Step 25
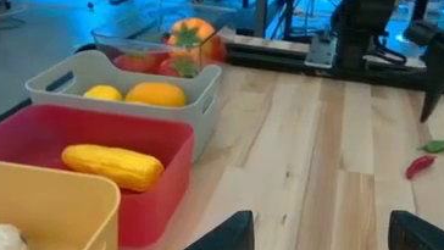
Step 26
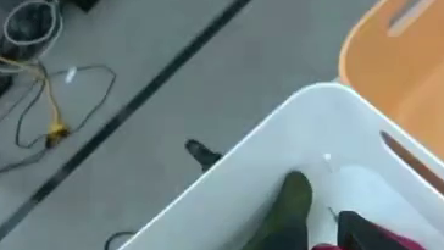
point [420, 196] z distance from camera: 0.204 m
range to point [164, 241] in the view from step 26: 0.221 m
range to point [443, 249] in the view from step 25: 0.072 m
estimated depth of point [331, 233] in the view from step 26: 0.236 m
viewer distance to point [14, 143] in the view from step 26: 2.076 m
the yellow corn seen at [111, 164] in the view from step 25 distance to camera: 0.420 m
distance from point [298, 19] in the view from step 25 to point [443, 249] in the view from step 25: 2.970 m
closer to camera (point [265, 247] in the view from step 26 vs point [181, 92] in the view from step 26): point [265, 247] in the view from step 26
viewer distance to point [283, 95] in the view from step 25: 0.650 m
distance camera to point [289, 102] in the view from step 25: 0.627 m
